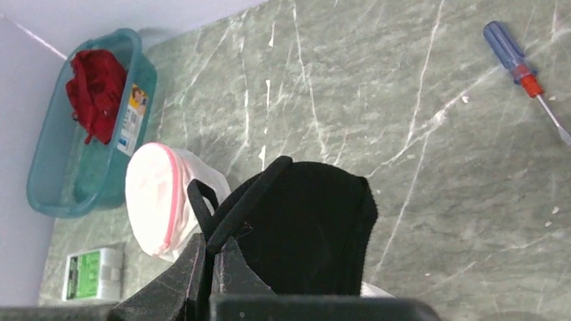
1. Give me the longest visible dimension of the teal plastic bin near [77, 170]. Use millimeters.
365 millimeters
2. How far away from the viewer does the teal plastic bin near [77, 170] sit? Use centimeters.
81.5 centimeters
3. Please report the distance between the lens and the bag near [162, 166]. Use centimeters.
51.4 centimeters
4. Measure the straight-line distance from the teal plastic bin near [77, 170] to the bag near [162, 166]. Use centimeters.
38.4 centimeters
